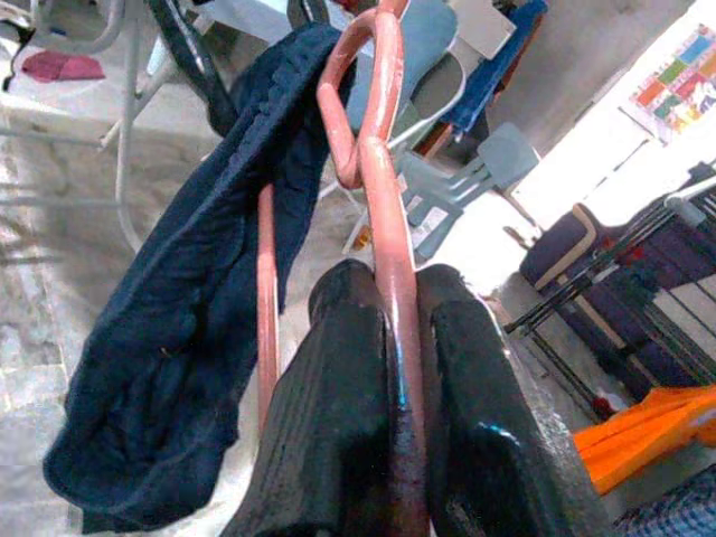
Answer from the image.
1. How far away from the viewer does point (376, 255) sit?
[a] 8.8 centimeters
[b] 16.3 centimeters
a
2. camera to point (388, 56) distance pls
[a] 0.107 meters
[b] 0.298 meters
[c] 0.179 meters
a
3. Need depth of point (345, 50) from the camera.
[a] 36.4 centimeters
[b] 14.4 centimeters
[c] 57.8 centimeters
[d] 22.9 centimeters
b
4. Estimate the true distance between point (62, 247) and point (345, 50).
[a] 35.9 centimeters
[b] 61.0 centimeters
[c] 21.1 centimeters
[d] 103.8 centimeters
d
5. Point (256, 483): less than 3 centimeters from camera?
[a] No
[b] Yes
a
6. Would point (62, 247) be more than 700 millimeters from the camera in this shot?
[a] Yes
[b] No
a
